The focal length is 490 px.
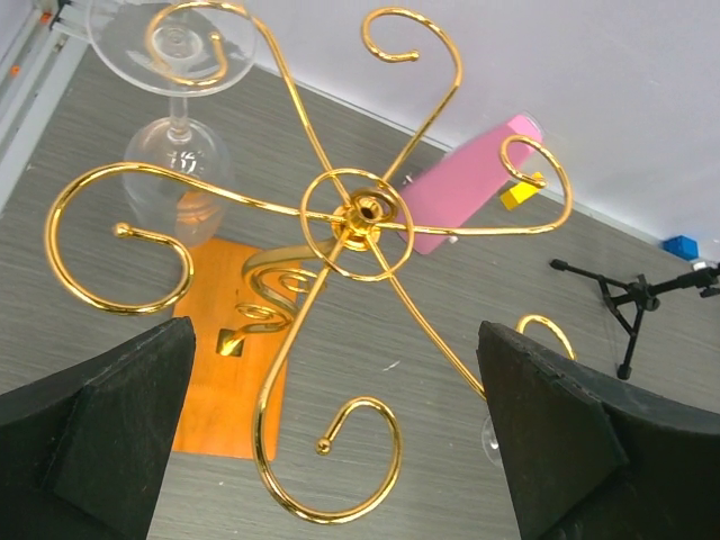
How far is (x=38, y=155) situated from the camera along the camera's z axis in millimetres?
475

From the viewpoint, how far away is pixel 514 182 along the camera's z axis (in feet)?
2.394

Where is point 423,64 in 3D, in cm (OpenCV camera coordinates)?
(7.8, -25.5, 60.6)

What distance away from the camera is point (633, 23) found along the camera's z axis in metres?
0.520

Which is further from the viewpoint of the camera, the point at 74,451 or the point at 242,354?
the point at 242,354

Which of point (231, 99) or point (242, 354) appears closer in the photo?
point (242, 354)

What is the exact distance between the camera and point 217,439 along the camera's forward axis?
0.444 metres

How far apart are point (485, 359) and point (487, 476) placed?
1.608 ft

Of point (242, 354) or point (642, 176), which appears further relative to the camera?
point (642, 176)

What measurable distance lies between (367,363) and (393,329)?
0.055m

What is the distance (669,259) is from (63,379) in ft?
3.137

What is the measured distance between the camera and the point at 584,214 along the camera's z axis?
79.4 cm

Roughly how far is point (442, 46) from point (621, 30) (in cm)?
19.0

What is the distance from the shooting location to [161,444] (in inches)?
4.75

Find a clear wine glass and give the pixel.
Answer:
(178, 158)

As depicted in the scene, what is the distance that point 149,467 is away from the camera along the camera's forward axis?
0.113m

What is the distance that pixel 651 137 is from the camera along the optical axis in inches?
26.02

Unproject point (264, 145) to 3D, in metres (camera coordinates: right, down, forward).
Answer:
(-0.116, -0.151, 0.588)
